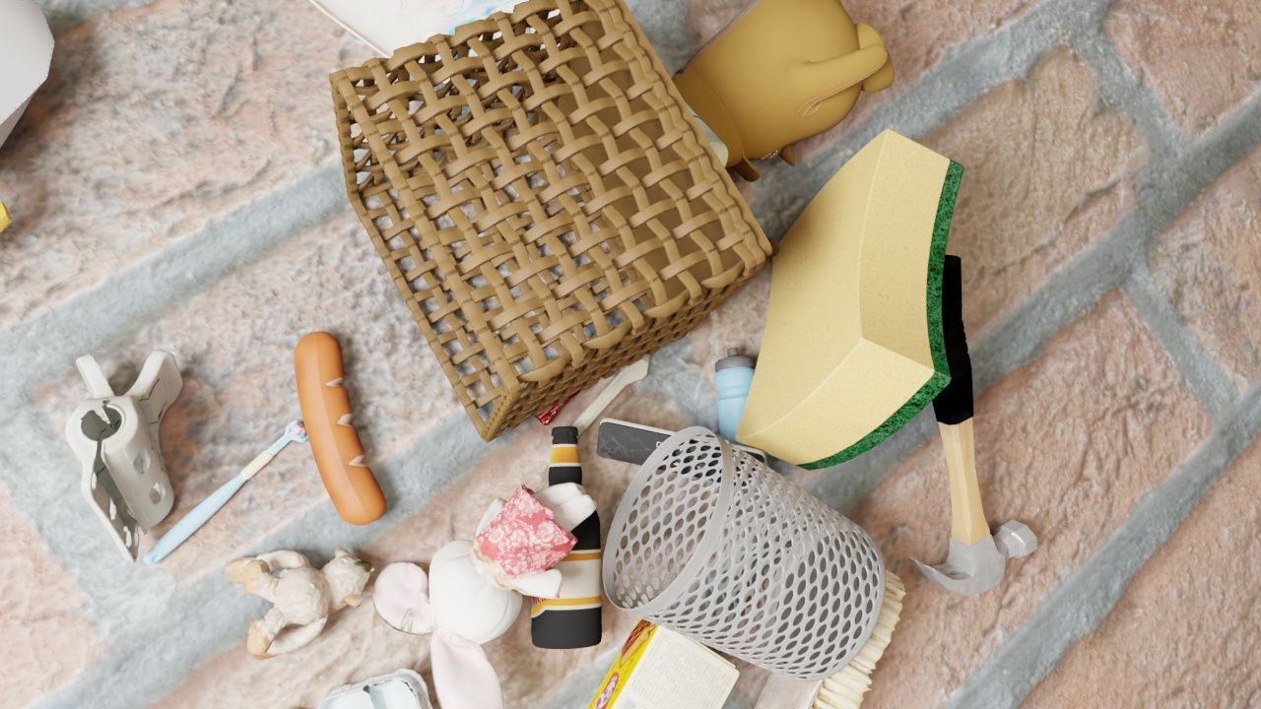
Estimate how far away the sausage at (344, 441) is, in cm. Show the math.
Edge pixels: (307, 334), (363, 524)
Physical span across the view ~ 16.3 cm
Apparent span = sqrt((363 - 307)**2 + (524 - 334)**2) = 198 px
Focal length ~ 900 px
Depth = focal length * physical span / apparent span = 900 * 16.3 / 198 = 74.1 cm
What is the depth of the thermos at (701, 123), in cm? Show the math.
Edge pixels: (557, 11), (728, 157)
Physical span across the view ~ 20.0 cm
Apparent span = sqrt((728 - 557)**2 + (157 - 11)**2) = 225 px
Depth = focal length * physical span / apparent span = 900 * 20.0 / 225 = 80.0 cm
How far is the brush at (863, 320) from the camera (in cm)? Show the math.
Edge pixels: (891, 129), (818, 469)
Physical span across the view ~ 29.5 cm
Apparent span = sqrt((891 - 818)**2 + (469 - 129)**2) = 348 px
Depth = focal length * physical span / apparent span = 900 * 29.5 / 348 = 76.3 cm
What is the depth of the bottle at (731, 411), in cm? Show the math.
Edge pixels: (734, 347), (748, 453)
Physical span across the view ~ 9.9 cm
Apparent span = sqrt((748 - 734)**2 + (453 - 347)**2) = 107 px
Depth = focal length * physical span / apparent span = 900 * 9.9 / 107 = 83.3 cm
